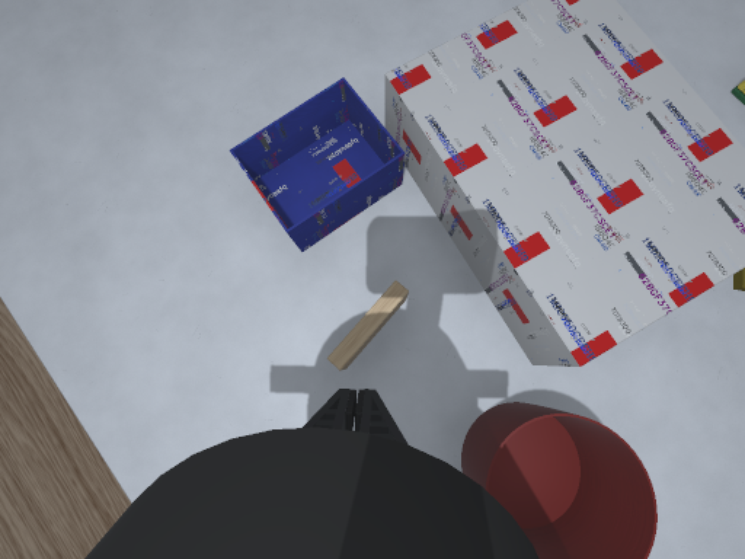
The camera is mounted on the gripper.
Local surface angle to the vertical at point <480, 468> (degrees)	0
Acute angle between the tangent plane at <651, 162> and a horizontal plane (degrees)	0
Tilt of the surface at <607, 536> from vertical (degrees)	1
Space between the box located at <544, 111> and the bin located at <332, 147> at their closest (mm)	11
